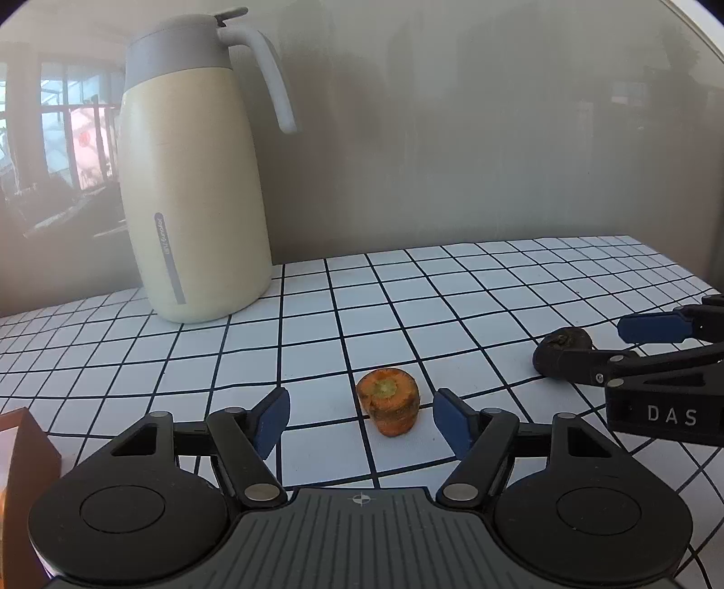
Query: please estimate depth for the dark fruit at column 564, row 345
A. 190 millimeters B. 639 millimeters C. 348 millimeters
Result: A.
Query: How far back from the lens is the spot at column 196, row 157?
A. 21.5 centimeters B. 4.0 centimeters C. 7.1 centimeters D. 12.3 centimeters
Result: A.
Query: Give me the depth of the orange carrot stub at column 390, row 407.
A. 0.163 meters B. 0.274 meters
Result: A.
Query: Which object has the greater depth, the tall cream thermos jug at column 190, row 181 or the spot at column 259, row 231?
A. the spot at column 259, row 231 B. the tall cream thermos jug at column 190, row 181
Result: A.
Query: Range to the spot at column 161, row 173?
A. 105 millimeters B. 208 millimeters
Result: B.
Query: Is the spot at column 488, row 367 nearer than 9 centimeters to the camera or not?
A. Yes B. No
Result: B.
